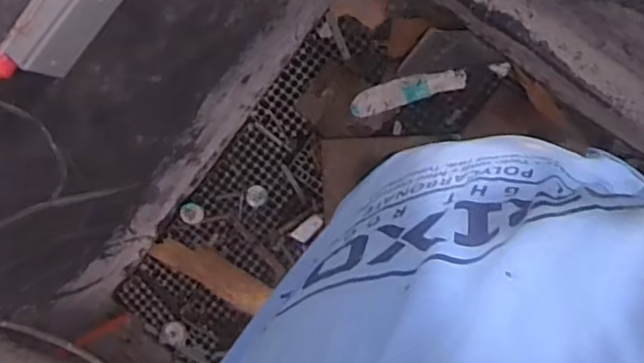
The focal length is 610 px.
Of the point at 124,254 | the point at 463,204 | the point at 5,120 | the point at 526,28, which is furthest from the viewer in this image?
the point at 124,254

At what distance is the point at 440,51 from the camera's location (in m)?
1.51

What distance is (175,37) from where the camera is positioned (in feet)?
3.19

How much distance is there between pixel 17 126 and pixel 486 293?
723 mm

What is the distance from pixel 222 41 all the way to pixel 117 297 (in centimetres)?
83.8

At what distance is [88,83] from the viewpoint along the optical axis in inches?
33.72

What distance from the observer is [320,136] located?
1.59 m

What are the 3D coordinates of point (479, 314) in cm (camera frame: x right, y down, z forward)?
(6.7, 5.7, 26.4)

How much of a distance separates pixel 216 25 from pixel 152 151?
299 mm

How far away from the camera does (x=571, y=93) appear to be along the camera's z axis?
1353mm

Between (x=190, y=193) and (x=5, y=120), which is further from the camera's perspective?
(x=190, y=193)

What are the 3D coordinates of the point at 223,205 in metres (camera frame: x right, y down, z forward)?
(-0.264, 0.063, 1.652)

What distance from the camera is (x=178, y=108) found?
1189mm

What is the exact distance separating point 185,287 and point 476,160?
1368mm

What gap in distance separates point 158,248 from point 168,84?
70.5 centimetres

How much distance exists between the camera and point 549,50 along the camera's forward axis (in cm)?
126.2

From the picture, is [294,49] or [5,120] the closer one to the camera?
[5,120]

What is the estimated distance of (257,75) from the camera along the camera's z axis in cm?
147.4

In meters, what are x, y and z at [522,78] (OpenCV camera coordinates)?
(0.491, -0.253, 1.487)

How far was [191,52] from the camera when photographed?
106.5cm

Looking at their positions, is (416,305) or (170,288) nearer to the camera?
(416,305)

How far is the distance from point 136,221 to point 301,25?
2.033ft

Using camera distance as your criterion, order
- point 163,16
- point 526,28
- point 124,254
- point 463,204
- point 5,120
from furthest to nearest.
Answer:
point 124,254
point 526,28
point 163,16
point 5,120
point 463,204
